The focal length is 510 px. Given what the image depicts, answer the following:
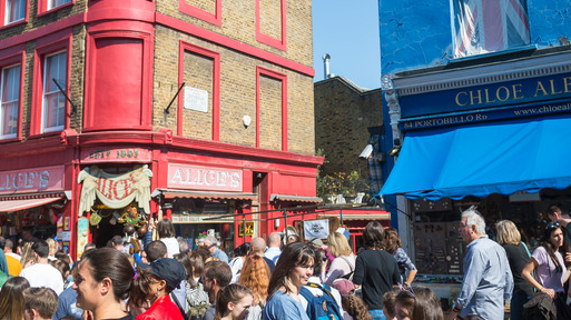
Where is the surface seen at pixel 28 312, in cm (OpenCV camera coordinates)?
(-176, 105, 357)

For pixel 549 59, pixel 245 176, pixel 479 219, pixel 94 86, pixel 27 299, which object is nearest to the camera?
pixel 27 299

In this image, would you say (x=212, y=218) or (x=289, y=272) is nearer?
(x=289, y=272)

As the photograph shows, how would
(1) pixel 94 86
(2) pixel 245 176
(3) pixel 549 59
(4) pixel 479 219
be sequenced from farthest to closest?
(2) pixel 245 176, (1) pixel 94 86, (3) pixel 549 59, (4) pixel 479 219

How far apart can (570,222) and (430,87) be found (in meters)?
4.14

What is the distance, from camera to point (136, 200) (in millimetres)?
13206

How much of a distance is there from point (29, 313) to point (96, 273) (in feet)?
4.54

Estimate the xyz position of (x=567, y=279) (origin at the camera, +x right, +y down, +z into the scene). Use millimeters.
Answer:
(3389, 1439, 6129)

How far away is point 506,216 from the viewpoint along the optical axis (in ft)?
29.6

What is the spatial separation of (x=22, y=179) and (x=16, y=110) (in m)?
2.32

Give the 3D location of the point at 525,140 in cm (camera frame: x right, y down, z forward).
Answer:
(402, -33, 850)

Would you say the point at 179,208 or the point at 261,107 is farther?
the point at 261,107

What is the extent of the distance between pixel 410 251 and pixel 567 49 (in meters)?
4.46

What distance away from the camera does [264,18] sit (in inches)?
707

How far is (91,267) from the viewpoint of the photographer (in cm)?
257

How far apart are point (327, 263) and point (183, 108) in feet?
25.4

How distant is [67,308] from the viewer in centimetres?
551

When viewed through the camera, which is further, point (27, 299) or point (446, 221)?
point (446, 221)

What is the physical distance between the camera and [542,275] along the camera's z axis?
6.25m

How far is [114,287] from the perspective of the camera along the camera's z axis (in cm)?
257

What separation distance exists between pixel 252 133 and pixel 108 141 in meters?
5.00

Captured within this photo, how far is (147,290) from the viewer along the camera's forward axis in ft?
13.1

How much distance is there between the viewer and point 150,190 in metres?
13.4
